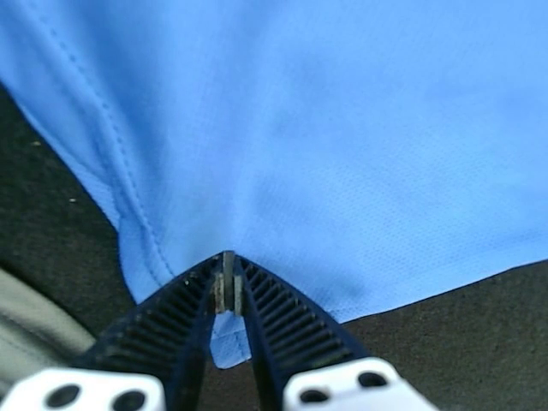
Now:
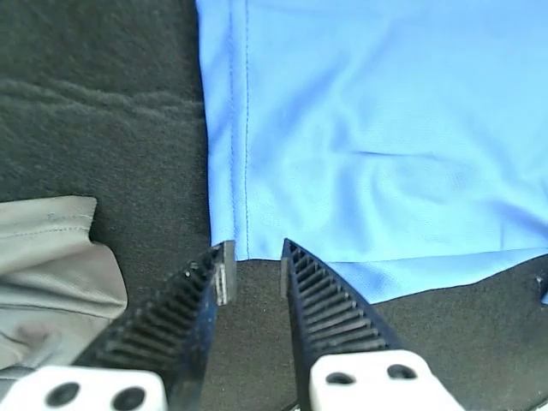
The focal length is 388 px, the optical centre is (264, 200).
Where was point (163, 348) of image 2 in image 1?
on the gripper
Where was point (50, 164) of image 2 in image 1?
out of view
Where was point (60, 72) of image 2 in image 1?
out of view
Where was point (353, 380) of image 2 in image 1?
on the gripper
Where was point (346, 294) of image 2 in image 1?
on the gripper
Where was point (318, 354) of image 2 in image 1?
on the gripper
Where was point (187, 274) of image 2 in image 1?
on the gripper
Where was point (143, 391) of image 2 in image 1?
on the gripper
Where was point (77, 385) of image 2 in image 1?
on the gripper
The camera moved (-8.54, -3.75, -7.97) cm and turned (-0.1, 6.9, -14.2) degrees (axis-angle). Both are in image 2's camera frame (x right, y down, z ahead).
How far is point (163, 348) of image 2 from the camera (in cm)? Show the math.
In image 1: it moves with the camera, so can't triangulate
Estimated depth: about 8.5 cm
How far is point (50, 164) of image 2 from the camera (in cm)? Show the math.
In image 1: out of view, so can't triangulate
Estimated depth: about 18.0 cm
